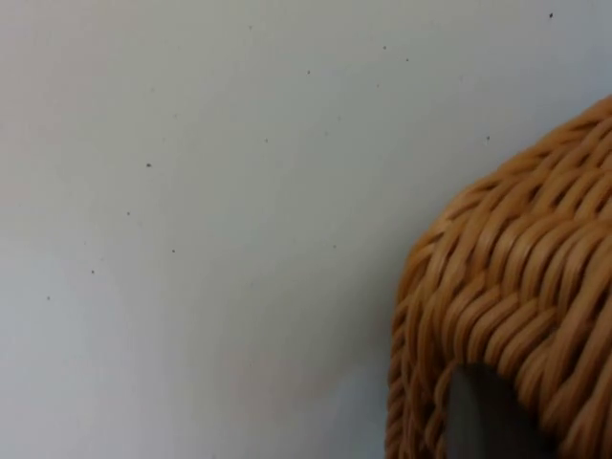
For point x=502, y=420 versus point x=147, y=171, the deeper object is point x=147, y=171.
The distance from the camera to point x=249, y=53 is 17.9 cm.
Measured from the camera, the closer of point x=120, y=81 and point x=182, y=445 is point x=120, y=81.
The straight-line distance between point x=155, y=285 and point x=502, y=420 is 11.4 cm.
